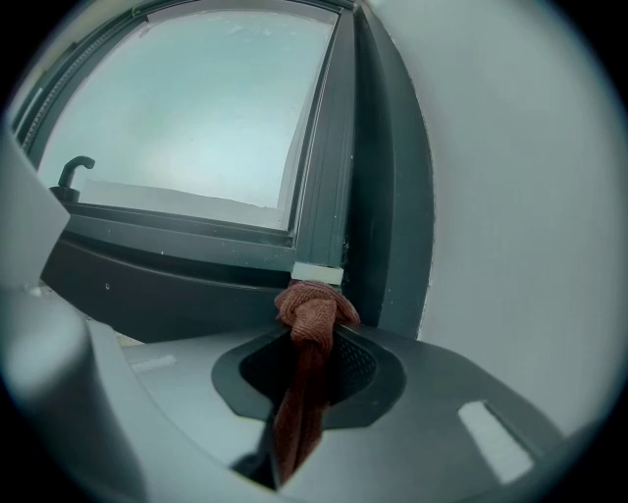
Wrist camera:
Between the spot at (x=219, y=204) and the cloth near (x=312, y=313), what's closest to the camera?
The cloth near (x=312, y=313).
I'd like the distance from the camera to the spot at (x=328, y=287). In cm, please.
9.7 centimeters.
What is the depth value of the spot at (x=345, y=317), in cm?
9.5 centimeters.
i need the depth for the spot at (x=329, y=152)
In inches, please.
3.5 inches.
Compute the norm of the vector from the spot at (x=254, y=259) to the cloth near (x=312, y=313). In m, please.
0.047 meters.
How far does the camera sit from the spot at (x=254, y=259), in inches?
3.2 inches.
